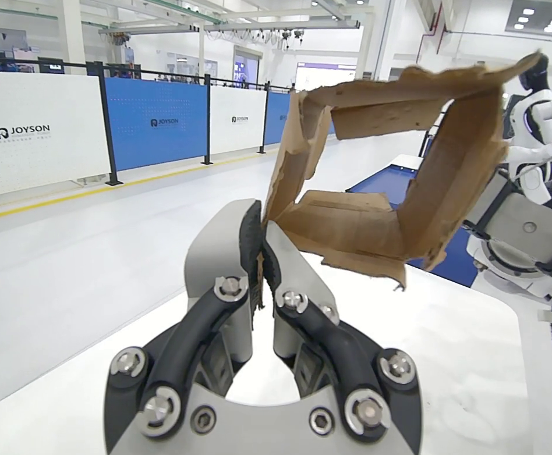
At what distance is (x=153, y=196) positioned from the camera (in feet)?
8.81

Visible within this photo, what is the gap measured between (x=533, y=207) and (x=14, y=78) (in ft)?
9.97

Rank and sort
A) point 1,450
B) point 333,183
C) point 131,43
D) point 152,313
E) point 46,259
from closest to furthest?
1. point 1,450
2. point 152,313
3. point 46,259
4. point 333,183
5. point 131,43

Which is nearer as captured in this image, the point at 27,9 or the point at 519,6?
the point at 27,9

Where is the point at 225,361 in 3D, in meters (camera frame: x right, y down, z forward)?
(-0.017, 0.045, 0.092)

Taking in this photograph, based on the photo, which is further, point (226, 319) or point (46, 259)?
point (46, 259)

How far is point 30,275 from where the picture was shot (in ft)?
4.90

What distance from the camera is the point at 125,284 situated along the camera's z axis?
5.076 feet

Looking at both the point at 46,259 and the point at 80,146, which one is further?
the point at 80,146

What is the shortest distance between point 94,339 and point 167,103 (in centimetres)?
272.2

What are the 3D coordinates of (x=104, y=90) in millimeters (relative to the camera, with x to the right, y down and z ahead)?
(-1635, -1311, 2514)

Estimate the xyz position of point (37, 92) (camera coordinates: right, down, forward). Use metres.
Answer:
(-1.956, -1.115, 2.086)

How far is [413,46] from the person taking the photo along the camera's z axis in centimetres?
686.9

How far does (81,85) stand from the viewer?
7.644 ft

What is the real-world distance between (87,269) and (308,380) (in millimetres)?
1924

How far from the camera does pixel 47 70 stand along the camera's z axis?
226.5 centimetres

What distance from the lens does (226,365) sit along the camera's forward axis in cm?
9.3

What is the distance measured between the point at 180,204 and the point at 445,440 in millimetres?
2567

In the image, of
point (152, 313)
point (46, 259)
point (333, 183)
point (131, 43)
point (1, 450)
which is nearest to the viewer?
point (1, 450)

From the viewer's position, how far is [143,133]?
298.4 centimetres

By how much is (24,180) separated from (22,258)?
1064 millimetres

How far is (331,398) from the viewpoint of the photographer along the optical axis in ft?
0.22

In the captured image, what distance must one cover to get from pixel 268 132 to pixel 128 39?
3470 mm
